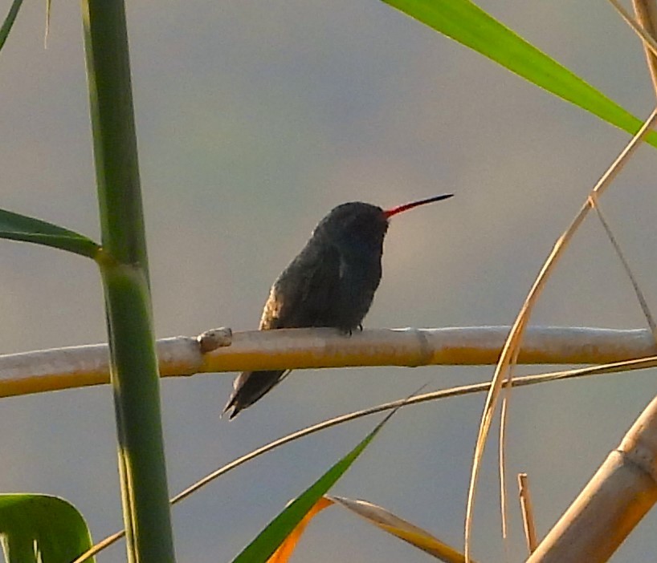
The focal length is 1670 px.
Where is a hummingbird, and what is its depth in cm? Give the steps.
Location: (324, 285)
Endpoints: (226, 411), (450, 193)
Span in the image = √((450 − 226)² + (411 − 193)²) = 313 px
True span ≈ 8.7 cm
Distance from the camera = focal length × true span / span in the image = 1670 × 8.7 / 313 = 46.4 cm
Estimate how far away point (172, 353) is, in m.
0.256
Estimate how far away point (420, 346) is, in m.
0.274
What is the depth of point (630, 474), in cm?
21.4
